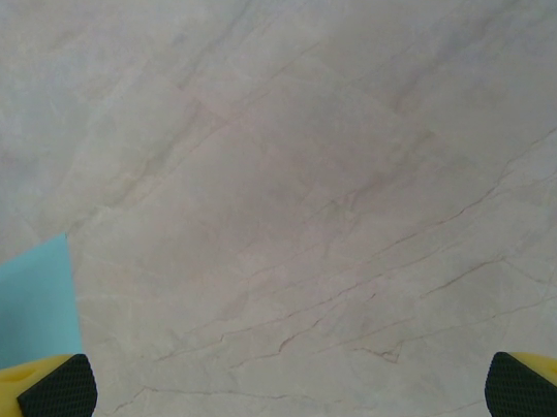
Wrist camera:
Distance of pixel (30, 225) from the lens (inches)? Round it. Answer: About 12 inches.
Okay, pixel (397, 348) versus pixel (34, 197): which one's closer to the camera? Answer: Pixel (397, 348).
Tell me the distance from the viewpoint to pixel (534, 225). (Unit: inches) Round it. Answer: About 7 inches.
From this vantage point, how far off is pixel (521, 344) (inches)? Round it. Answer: About 6 inches.
